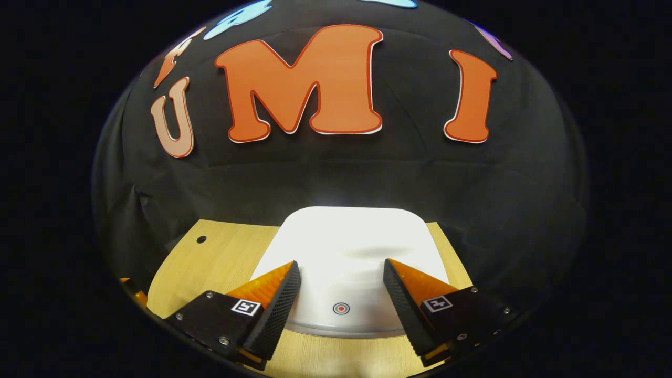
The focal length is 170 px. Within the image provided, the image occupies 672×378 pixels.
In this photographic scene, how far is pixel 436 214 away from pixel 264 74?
2.022 ft

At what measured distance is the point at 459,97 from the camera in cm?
21.8

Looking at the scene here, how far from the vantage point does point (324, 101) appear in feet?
0.82

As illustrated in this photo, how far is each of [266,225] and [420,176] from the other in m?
0.52

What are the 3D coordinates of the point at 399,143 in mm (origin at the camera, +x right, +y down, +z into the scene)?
(127, -117, 312)

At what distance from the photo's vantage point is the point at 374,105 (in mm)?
257

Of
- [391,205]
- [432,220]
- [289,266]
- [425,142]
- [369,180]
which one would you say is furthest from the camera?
[432,220]

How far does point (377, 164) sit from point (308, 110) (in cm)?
19.0

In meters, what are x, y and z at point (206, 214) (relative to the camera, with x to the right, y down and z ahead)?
(-0.536, 0.094, 0.535)

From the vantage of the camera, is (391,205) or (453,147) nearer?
(453,147)

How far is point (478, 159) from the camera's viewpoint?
1.048ft

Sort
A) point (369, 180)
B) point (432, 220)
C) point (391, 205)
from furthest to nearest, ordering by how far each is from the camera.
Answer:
point (432, 220) > point (391, 205) > point (369, 180)

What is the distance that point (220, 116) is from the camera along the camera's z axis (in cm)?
26.4

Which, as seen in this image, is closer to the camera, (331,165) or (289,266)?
(289,266)

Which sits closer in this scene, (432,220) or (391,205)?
(391,205)

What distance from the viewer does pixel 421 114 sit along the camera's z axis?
0.26 m

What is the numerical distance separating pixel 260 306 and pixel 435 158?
411 mm

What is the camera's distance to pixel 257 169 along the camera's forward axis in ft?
1.23

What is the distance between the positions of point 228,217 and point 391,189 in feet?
1.88

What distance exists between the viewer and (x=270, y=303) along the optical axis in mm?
76

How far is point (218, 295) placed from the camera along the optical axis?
0.06 metres

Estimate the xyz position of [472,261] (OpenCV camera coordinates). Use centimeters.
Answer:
(60.1, 33.7, 50.4)

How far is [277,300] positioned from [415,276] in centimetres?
10.2
